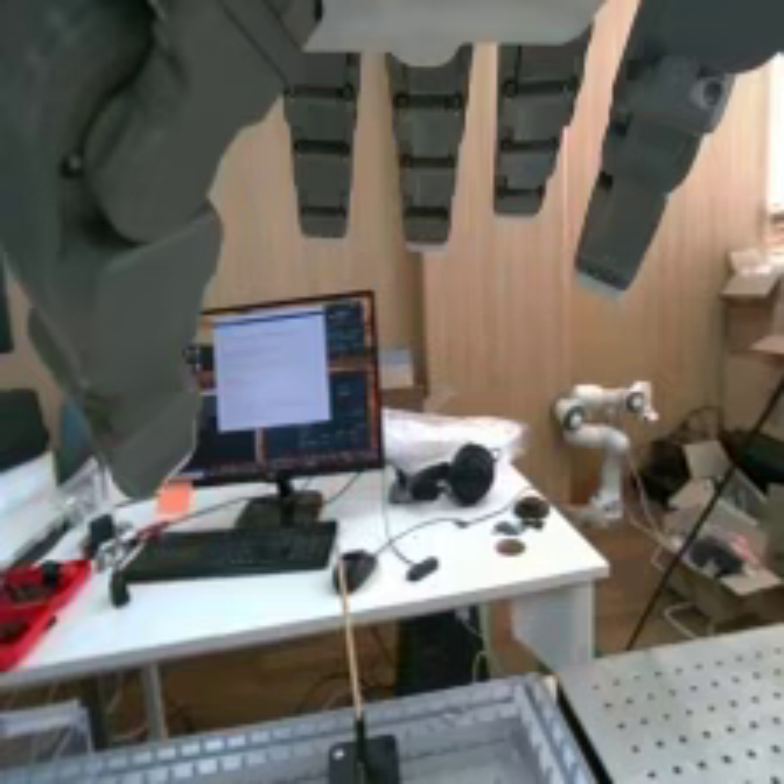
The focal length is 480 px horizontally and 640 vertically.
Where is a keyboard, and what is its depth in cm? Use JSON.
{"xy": [236, 551], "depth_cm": 100.4}
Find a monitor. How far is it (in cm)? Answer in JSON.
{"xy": [288, 390], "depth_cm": 114.2}
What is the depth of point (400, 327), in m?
2.866
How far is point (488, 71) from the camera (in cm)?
259.3
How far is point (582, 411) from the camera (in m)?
2.630
